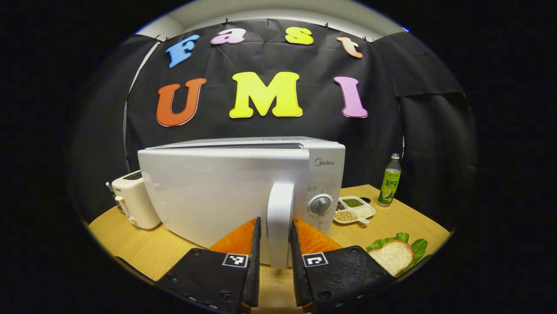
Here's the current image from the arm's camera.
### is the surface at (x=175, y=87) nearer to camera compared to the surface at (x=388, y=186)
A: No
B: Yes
A: No

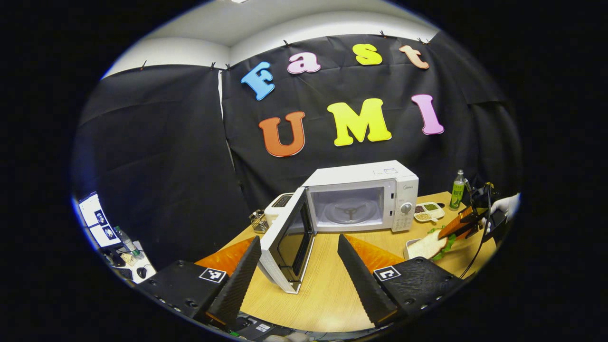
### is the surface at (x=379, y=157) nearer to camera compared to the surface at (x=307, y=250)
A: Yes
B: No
B: No

